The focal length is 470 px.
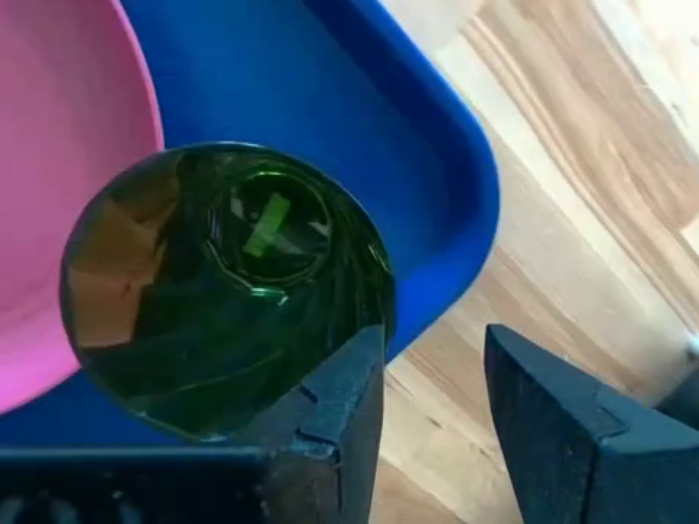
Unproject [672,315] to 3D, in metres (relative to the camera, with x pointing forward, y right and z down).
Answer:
(0.271, 0.198, 0.033)

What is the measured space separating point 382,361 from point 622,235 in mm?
227

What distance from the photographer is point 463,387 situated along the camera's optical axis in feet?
0.907

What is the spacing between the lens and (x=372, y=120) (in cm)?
23.2

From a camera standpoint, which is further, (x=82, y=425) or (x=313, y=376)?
(x=82, y=425)

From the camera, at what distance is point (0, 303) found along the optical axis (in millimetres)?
238

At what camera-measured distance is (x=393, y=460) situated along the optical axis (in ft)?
0.943

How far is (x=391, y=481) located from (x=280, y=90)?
0.234 metres

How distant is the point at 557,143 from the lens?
240 mm

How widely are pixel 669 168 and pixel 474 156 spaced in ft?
0.396

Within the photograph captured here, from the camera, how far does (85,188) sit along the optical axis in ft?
0.742

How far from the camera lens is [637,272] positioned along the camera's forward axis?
0.861ft

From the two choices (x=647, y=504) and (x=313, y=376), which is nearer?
(x=647, y=504)

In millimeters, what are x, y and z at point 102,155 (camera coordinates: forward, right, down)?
(220, -109, -48)

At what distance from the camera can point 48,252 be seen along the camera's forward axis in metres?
0.234

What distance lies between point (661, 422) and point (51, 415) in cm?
29.1
